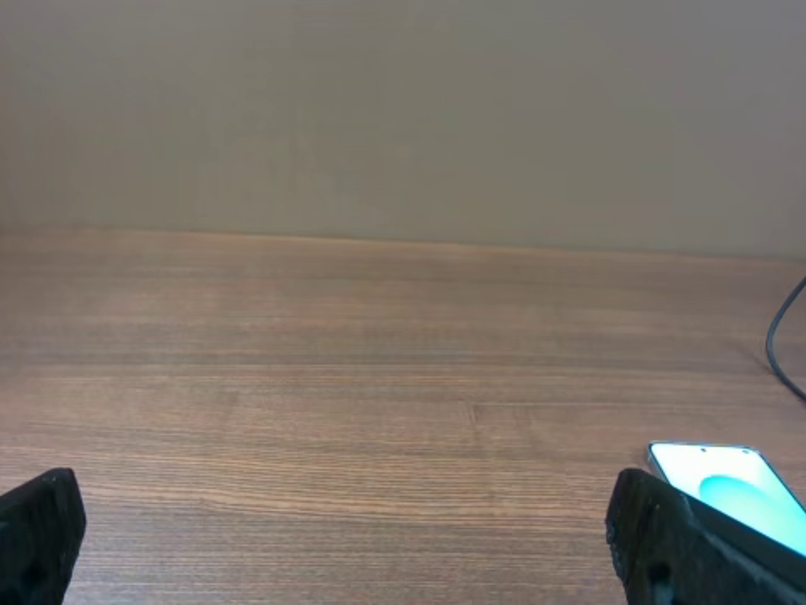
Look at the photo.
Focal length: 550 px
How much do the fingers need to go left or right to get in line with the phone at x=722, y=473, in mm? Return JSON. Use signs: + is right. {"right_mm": 223}
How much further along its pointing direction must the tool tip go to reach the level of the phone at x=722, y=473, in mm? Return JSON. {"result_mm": 176}
